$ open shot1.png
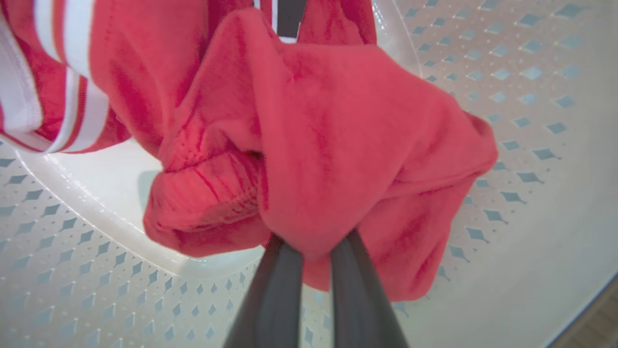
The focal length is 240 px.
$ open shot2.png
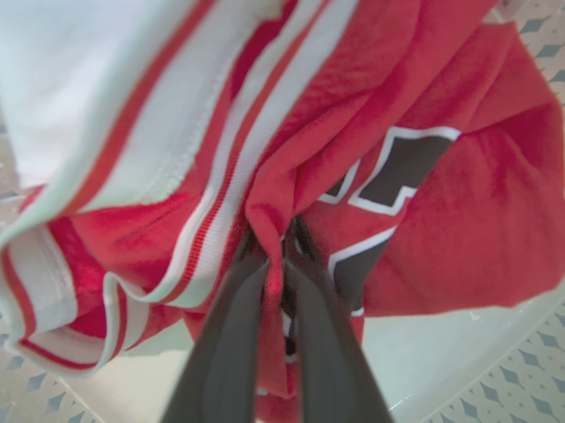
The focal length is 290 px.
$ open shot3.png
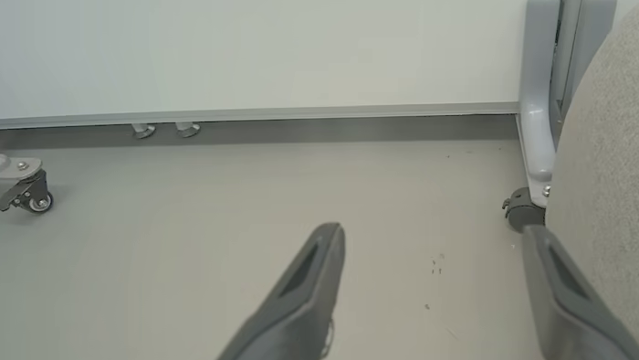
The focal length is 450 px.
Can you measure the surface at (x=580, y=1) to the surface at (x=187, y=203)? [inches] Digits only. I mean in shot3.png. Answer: 24.3
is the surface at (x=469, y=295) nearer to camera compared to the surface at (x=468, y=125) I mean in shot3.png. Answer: Yes
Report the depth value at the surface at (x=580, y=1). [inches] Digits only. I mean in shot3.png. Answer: 20.1
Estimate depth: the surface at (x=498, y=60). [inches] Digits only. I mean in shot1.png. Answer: 5.2
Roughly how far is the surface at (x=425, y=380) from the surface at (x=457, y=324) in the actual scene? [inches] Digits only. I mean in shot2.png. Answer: 1.4
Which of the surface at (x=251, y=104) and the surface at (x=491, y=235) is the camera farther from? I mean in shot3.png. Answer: surface at (x=251, y=104)
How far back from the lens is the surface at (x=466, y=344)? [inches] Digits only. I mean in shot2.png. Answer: 6.4
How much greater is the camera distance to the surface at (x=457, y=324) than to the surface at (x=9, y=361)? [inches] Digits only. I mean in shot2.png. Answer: 2.4
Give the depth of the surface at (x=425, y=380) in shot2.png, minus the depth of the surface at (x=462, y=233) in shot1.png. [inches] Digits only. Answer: 1.2
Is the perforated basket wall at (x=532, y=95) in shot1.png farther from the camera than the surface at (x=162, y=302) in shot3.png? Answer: No
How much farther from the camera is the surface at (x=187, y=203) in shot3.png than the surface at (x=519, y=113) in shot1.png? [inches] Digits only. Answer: 23.6
